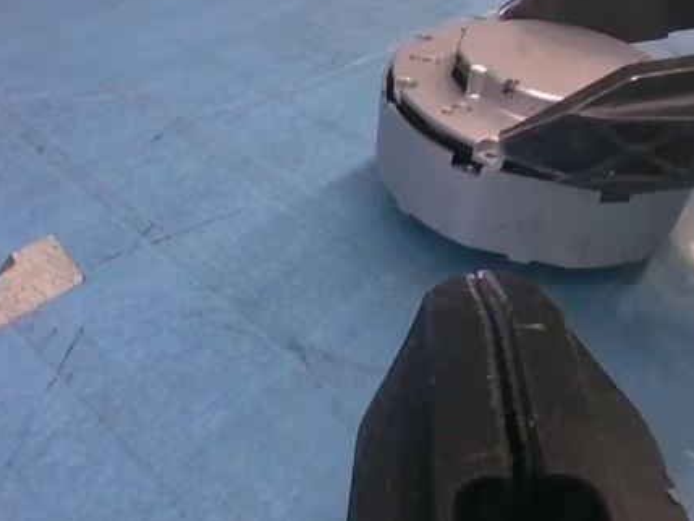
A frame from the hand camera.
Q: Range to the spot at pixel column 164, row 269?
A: About 17.9 centimetres
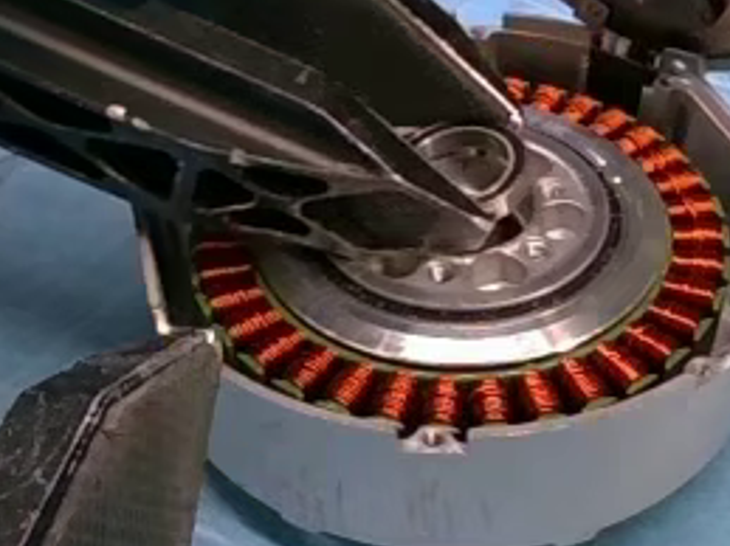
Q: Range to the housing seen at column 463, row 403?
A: About 14.2 centimetres
